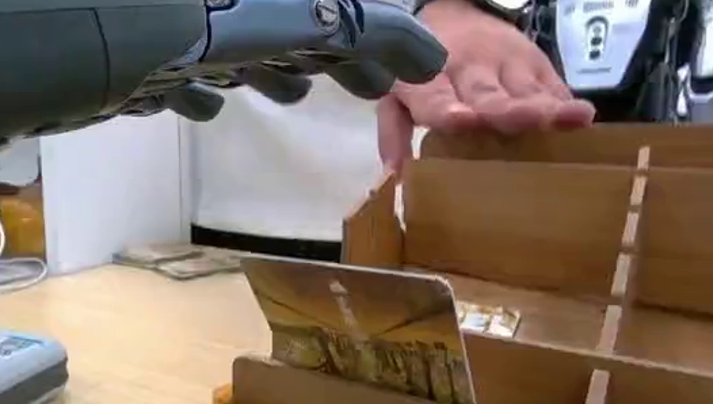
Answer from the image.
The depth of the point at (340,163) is 25 in.
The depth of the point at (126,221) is 23 in.
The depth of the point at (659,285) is 9 in.
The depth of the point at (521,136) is 11 in.
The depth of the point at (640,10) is 70 in.
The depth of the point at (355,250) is 9 in.
